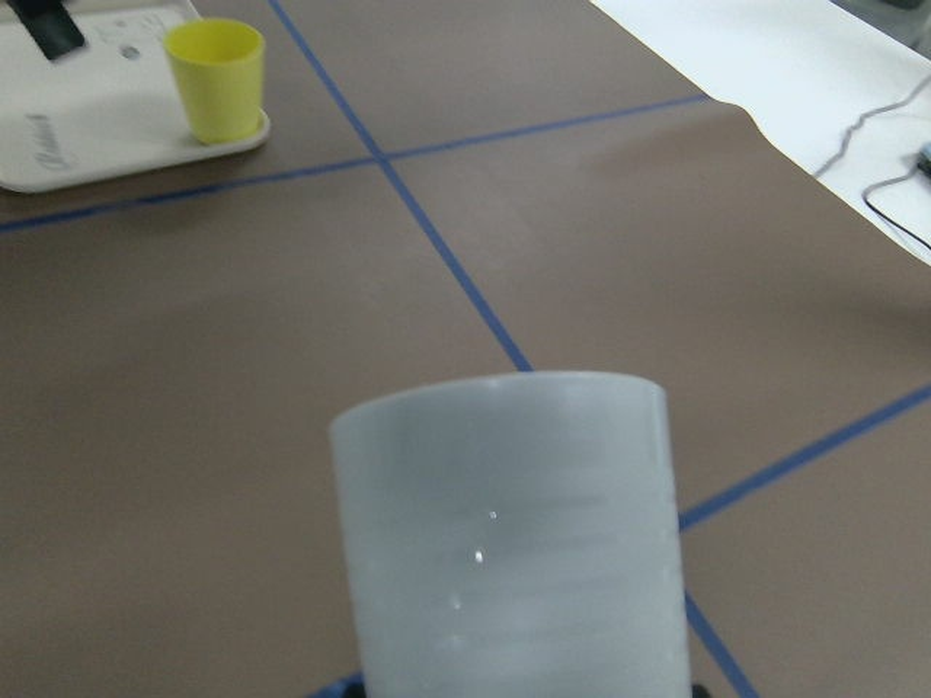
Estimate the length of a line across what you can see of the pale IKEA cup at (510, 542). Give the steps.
True size ≈ 6.6 cm
Edge pixels: (347, 556), (676, 529)
Apparent size = √((676 − 347)² + (556 − 529)²) = 330 px
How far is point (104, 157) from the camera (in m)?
0.555
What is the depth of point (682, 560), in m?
0.389
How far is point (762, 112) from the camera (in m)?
0.972
